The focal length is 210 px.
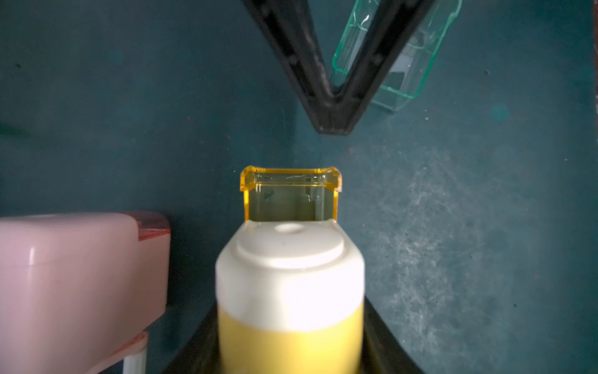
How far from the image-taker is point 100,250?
0.096 metres

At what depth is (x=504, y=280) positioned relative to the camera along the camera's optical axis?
0.123 metres

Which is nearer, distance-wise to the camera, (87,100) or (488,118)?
(488,118)

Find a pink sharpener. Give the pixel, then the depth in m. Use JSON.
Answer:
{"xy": [81, 275], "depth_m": 0.089}

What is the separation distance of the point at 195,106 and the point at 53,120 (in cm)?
12.0

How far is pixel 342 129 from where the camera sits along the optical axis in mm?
90

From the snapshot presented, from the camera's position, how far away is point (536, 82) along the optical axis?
13.1 centimetres

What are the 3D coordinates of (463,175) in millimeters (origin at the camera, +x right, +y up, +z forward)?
(105, 4, 131)

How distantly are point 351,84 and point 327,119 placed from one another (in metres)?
0.019

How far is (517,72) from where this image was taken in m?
0.133

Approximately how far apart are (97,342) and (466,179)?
212 millimetres

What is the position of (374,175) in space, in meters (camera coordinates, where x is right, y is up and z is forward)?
(0.051, 0.004, 0.136)

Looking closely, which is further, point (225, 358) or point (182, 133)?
point (182, 133)

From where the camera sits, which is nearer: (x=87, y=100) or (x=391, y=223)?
(x=391, y=223)

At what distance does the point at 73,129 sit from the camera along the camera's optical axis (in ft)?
0.535

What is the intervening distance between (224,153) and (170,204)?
51mm

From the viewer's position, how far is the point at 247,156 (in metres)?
0.146

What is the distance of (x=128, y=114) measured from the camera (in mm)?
159
